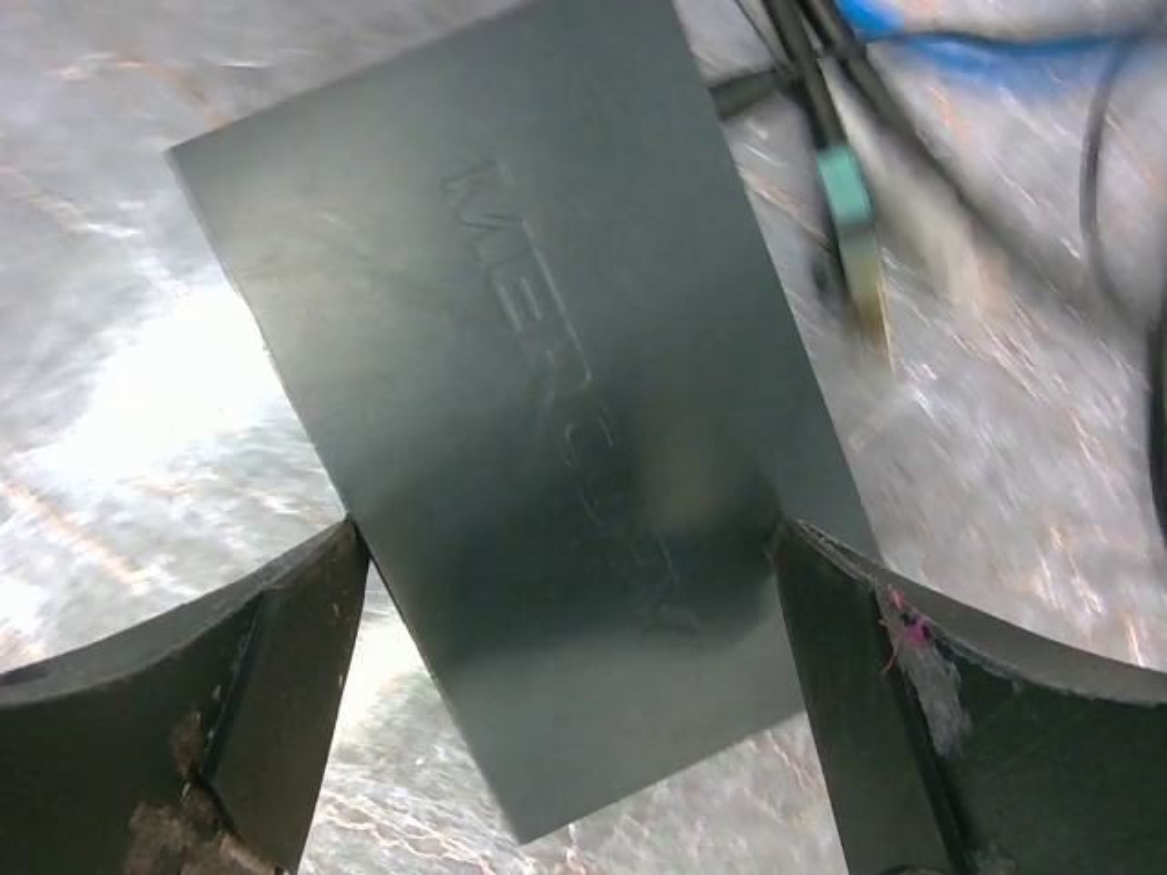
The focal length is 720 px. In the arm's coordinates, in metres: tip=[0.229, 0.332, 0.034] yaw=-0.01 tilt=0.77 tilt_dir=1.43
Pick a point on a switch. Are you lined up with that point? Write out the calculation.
Switch: at (549, 403)
Going straight down, the gripper lands at: (571, 538)
Error right in the image ≈ -0.004 m
Error up in the image ≈ 0.028 m
Image right, in the arm's axes = (cos(yaw), sin(yaw)) = (cos(-0.01), sin(-0.01)) = (1.000, -0.010)
Image up, in the arm's axes = (-sin(yaw), cos(yaw)) = (0.010, 1.000)
Move = error right * image right + error up * image up = -0.004 * (1.000, -0.010) + 0.028 * (0.010, 1.000) = (-0.004, 0.028) m
Target = tip + move = (0.229, 0.332) + (-0.004, 0.028) = (0.225, 0.360) m
Length of the move = sqrt((-0.004)^2 + 0.028^2) = 0.028 m
Lined up (within 0.02 m)? 0.028 >= 0.02, so no
